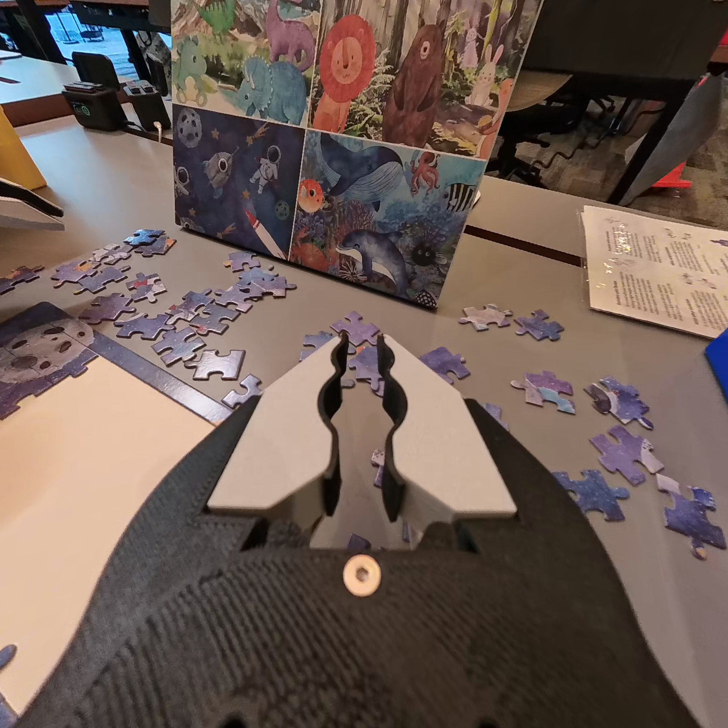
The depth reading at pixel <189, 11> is 0.262m.
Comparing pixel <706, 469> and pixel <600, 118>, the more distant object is pixel <600, 118>.
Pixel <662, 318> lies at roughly 0.262m from the camera.
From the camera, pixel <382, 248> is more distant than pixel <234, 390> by 0.052m.
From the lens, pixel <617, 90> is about 1.132m away.
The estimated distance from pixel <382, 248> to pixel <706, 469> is 0.264m.
